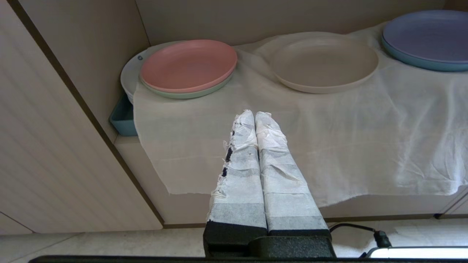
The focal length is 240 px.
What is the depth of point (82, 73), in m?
0.392
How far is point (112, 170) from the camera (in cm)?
50.1
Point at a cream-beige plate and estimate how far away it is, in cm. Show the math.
Pixel: (323, 65)
Edges: (269, 67), (378, 60)
Size in pixels = sqrt((378 - 269)^2 + (67 - 60)^2) = 109 px
True size: about 20.7 cm
Distance = focal length * true size / size in pixels = 240 * 20.7 / 109 = 45.6 cm
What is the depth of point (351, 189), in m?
0.459
